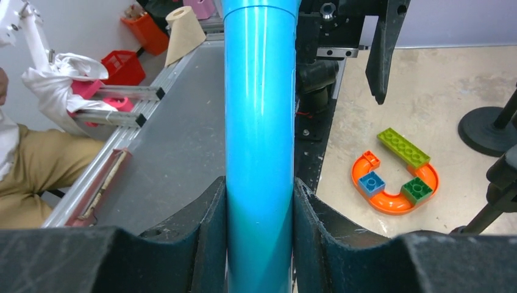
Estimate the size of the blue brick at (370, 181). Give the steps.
Physical size ≈ 3.6 cm
Edge pixels: (365, 175), (378, 192)
Apparent size = √((378 − 365)² + (192 − 175)²) = 21 px
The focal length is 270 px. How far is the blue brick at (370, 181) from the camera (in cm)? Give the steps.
Distance = focal length × physical size / apparent size = 270 × 3.6 / 21 = 46.3 cm
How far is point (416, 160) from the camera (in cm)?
45.1
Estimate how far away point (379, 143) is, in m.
0.52
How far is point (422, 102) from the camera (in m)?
0.55
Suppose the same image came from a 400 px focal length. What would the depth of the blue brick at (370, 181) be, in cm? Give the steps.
Distance = focal length × physical size / apparent size = 400 × 3.6 / 21 = 68.6 cm
